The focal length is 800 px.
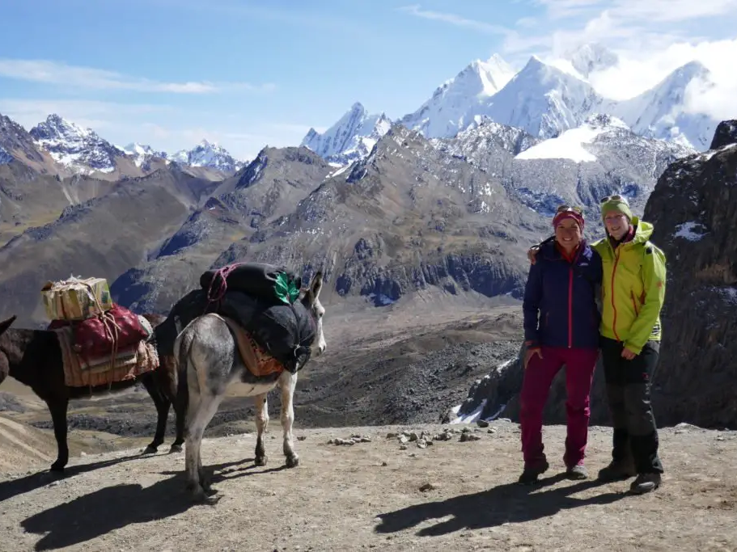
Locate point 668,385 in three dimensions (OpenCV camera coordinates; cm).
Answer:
(1786, 650, 4763)

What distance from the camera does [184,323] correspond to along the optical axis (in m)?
9.88

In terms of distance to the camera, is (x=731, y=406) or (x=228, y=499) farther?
(x=731, y=406)

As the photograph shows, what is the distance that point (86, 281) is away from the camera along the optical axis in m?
11.4

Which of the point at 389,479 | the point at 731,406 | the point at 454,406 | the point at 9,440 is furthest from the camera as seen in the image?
the point at 454,406

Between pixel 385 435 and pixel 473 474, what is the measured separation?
3.58m

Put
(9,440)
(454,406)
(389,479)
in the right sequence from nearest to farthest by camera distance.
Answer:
(389,479)
(9,440)
(454,406)

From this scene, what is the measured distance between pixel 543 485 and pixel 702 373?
136ft

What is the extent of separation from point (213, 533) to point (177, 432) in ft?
12.2

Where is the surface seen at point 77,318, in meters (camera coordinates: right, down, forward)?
(-4.08, 0.59, 11.09)

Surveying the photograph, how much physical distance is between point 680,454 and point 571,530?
350 cm

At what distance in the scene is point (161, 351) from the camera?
992cm

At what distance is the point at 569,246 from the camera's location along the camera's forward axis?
846cm

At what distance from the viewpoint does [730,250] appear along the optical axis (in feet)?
160

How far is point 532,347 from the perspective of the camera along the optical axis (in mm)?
8643

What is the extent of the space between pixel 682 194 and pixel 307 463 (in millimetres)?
50170

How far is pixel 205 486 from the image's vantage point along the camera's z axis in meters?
9.15

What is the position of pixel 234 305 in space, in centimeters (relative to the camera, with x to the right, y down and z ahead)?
(-160, 36, 946)

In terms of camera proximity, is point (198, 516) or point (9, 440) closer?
point (198, 516)

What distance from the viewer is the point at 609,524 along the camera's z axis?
7.27 m

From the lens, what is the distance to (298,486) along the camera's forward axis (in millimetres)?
9450

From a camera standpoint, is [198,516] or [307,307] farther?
[307,307]

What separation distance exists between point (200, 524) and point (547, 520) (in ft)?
11.5
